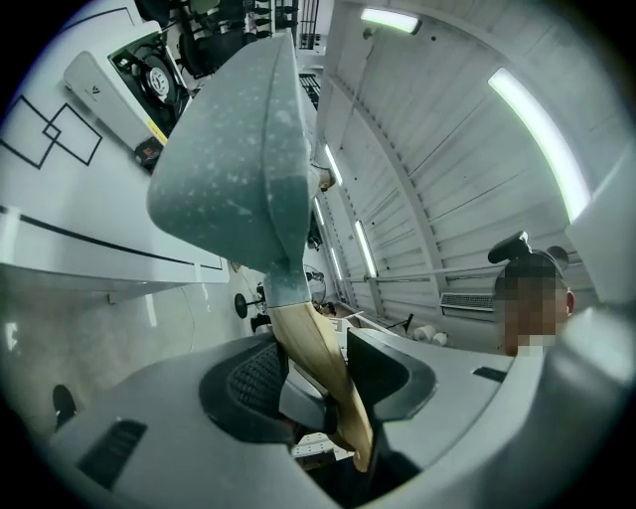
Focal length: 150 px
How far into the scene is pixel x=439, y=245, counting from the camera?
Pixel x=439, y=245 sits about 5.3 ft away.

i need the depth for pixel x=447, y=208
Pixel x=447, y=208 sits about 4.5 ft away.

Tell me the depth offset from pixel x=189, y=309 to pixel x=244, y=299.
That's about 4.0 ft.

